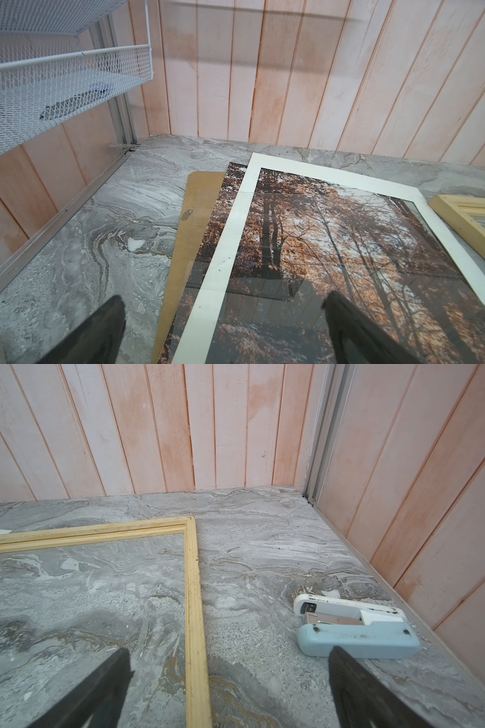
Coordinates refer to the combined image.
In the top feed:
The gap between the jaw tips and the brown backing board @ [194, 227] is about 0.181 meters.
